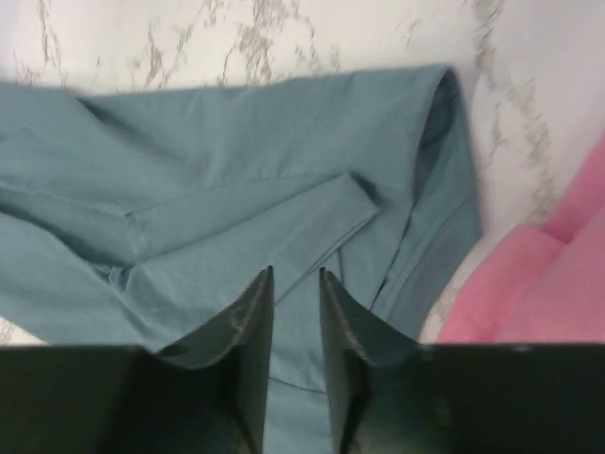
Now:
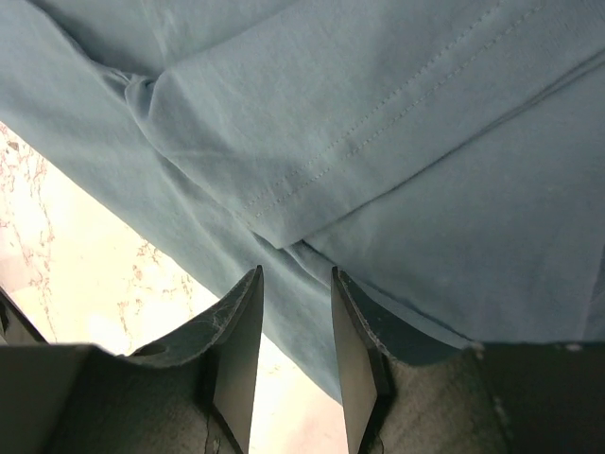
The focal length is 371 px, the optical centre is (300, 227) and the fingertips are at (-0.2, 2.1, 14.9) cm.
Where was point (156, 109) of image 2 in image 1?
[131, 286]
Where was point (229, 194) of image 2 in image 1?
[174, 331]
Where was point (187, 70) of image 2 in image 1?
[151, 264]
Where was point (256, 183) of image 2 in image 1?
[191, 322]
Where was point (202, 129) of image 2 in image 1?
[158, 295]
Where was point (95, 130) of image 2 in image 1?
[73, 302]
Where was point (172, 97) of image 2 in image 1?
[141, 279]
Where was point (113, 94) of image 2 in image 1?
[99, 278]
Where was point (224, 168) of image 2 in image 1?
[172, 317]
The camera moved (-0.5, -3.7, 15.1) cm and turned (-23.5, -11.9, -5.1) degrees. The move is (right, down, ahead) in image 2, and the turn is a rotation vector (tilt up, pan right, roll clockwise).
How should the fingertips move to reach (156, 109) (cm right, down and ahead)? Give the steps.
Match in image 1: (131, 286)
Lens distortion: small
With the camera's turn undone = (131, 286) rotated by (23.5, 11.9, 5.1) degrees = (217, 121)
Disparity in x = 217 - 156 = 61 px
Pixels from centre = 217 - 300 = -83 px
Depth = (focal length * move right - pixels from centre * move ahead) / disparity = (371 * (-0.5) - (-83) * 15.1) / 61 = (-185.5 - (-1253.3)) / 61 = 1067.8 / 61 = 17.5 cm
Right of the camera = (x - centre x) * depth / focal length = (156 - 300) * 17.5 / 371 = -6.8 cm
Down from the camera = (y - centre y) * depth / focal length = (109 - 227) * 17.5 / 371 = -5.6 cm
From the fingertips = (right, down, depth) - fingertips = (-6.8, -5.6, 17.5) - (-0.2, 2.1, 14.9) = (-6.6, -7.7, 2.6) cm
Between the fingers? no
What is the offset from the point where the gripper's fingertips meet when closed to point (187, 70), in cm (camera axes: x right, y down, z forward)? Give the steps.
Match in image 1: (151, 264)
Lens distortion: small
With the camera's turn undone = (151, 264) rotated by (23.5, 11.9, 5.1) degrees = (235, 100)
Disparity in x = 235 - 187 = 48 px
Pixels from centre = 235 - 300 = -65 px
Depth = (focal length * move right - pixels from centre * move ahead) / disparity = (371 * (-0.5) - (-65) * 15.1) / 48 = (-185.5 - (-981.5)) / 48 = 796 / 48 = 16.6 cm
Right of the camera = (x - centre x) * depth / focal length = (187 - 300) * 16.6 / 371 = -5.1 cm
Down from the camera = (y - centre y) * depth / focal length = (70 - 227) * 16.6 / 371 = -7.0 cm
From the fingertips = (right, down, depth) - fingertips = (-5.1, -7.0, 16.6) - (-0.2, 2.1, 14.9) = (-4.9, -9.1, 1.7) cm
Between the fingers? no
